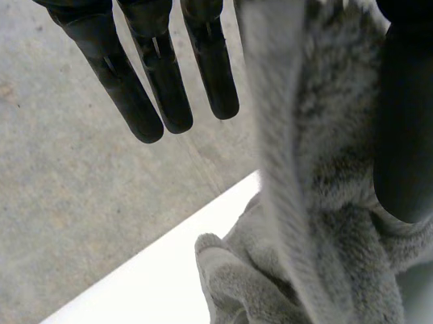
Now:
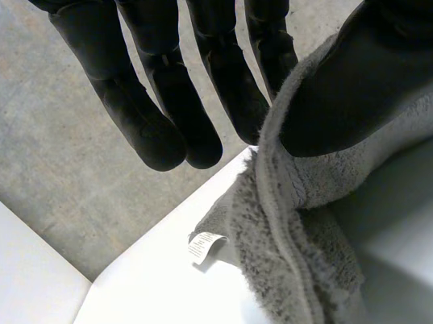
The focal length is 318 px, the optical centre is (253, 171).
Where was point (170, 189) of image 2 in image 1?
[88, 266]
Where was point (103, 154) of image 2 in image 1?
[17, 226]
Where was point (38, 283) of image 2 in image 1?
out of view
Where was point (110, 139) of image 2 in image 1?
[28, 210]
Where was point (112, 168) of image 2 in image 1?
[25, 241]
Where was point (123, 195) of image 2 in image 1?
[32, 271]
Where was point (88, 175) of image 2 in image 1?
out of view
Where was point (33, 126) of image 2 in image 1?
out of view
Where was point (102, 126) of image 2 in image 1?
[22, 197]
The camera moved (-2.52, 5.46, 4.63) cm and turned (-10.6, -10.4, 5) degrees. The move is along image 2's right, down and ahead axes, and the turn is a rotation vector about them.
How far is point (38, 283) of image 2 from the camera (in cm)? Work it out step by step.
Same point in image 1: out of view, so can't triangulate
Depth: about 53.8 cm
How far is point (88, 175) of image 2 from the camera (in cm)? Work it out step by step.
Same point in image 1: out of view, so can't triangulate
Depth: about 63.1 cm
